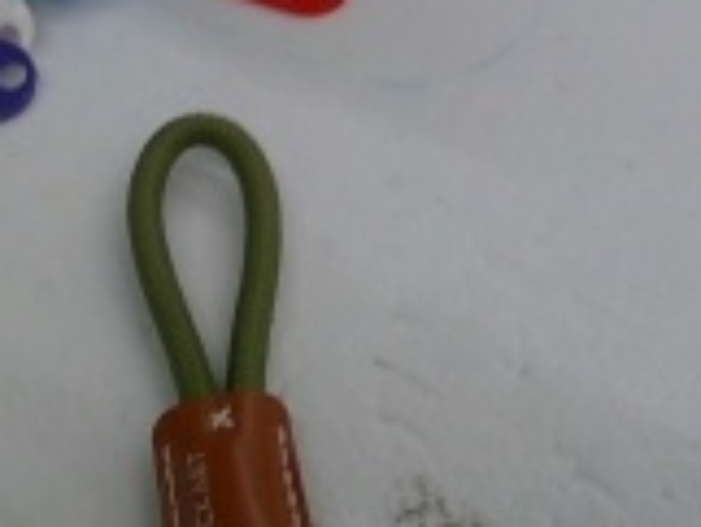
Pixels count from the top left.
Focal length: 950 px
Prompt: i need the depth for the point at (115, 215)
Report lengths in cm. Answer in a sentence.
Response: The z-distance from the camera to the point at (115, 215) is 19.2 cm.

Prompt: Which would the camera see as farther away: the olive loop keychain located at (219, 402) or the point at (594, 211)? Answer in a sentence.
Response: As for the olive loop keychain located at (219, 402) and the point at (594, 211), the farther away is the point at (594, 211).

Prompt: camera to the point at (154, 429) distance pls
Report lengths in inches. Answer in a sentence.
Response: The distance between the lens and the point at (154, 429) is 6.3 in.

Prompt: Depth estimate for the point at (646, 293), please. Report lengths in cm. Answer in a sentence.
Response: The distance from the camera to the point at (646, 293) is 19.4 cm.

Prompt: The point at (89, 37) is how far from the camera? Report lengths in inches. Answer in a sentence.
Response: The camera is separated from the point at (89, 37) by 8.7 in.

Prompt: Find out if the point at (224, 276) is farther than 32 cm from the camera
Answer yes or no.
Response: No.

